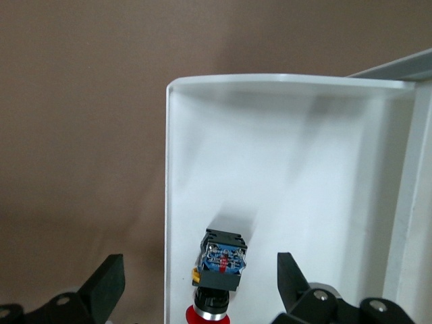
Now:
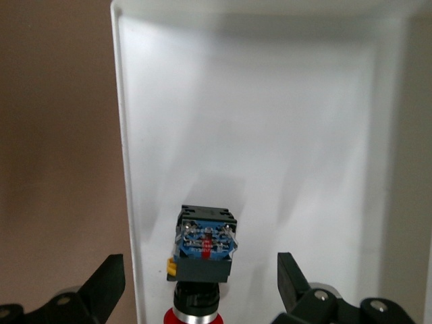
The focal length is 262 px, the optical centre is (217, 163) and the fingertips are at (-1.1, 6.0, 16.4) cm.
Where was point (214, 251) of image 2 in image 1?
[229, 267]
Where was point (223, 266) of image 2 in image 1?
[234, 278]
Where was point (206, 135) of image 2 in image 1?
[229, 179]
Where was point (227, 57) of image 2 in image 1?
[247, 124]
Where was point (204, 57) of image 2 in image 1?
[231, 123]
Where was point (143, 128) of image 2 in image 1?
[181, 172]
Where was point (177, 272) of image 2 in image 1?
[200, 280]
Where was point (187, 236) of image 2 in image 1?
[210, 255]
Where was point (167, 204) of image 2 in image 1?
[195, 227]
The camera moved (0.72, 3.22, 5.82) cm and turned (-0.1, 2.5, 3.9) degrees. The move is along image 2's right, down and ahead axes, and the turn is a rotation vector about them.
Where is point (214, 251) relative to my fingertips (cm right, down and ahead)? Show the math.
Match in image 1: (229, 267)
Lens distortion: small
Without the rotation = (229, 267) rotated by (0.1, -2.5, -3.9) degrees = (225, 266)
Disparity in y = 266 − 251 = 15 px
Pixels from centre = 266 − 163 = 103 px
Depth = (focal length × move down − pixels from centre × move ahead) / disparity = (262 × 3.22 − 103 × 5.82) / 15 = (843.64 − 599.46) / 15 = 244.18 / 15 = 16.3 cm
Right of the camera = (x − centre x) × depth / focal length = (214 − 217) × 16.3 / 262 = -0.2 cm
Down from the camera = (y − centre y) × depth / focal length = (251 − 163) × 16.3 / 262 = 5.5 cm
From the fingertips = (right, down, depth) − fingertips = (-0.2, 5.5, 16.3) − (-1.1, 6.0, 16.4) = (0.9, -0.5, -0.1) cm
Between the fingers? yes
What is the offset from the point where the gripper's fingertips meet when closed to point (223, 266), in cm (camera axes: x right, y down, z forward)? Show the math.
Match in image 1: (234, 278)
Lens distortion: small, but the point shifts too little to triangulate reliably
Estimated depth ≈ 15.9 cm
Right of the camera = (x − centre x) × depth / focal length = (223 − 217) × 15.9 / 262 = 0.4 cm
Down from the camera = (y − centre y) × depth / focal length = (266 − 163) × 15.9 / 262 = 6.3 cm
From the fingertips = (right, down, depth) − fingertips = (0.4, 6.3, 15.9) − (-1.1, 6.0, 16.4) = (1.5, 0.3, -0.5) cm
Between the fingers? yes
